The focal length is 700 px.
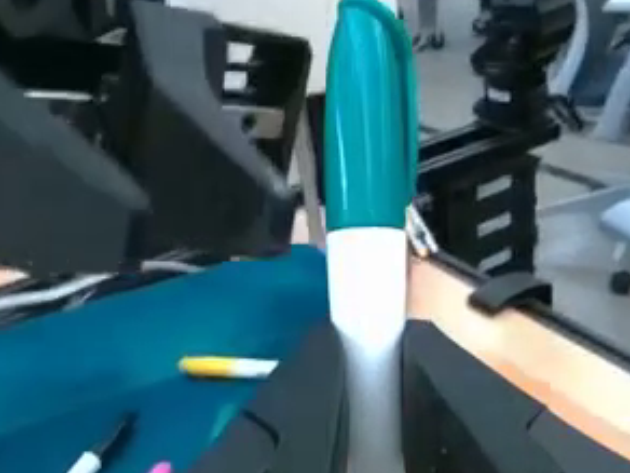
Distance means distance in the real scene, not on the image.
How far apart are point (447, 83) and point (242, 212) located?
376.8cm

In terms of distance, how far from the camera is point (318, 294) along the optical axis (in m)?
0.449

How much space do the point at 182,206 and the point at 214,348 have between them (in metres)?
0.335

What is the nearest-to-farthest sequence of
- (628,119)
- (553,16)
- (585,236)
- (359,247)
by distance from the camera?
(359,247)
(553,16)
(628,119)
(585,236)

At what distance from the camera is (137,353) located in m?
0.451

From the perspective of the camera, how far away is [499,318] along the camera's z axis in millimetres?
483

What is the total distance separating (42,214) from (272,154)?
0.124 meters

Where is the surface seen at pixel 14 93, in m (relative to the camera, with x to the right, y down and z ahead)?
(-0.050, -0.024, 0.114)

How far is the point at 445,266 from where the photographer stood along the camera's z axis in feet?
1.829

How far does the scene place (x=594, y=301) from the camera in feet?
5.987

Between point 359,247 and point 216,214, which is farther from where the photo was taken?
point 216,214

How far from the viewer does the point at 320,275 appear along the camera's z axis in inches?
17.75

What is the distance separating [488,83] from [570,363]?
1.379 feet

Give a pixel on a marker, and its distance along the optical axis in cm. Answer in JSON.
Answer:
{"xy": [365, 111], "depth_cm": 10.4}

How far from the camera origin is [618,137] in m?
1.805

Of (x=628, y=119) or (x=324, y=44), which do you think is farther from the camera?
(x=628, y=119)

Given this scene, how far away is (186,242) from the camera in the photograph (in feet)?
0.458

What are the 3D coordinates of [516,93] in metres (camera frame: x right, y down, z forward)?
(0.214, -0.151, 0.744)
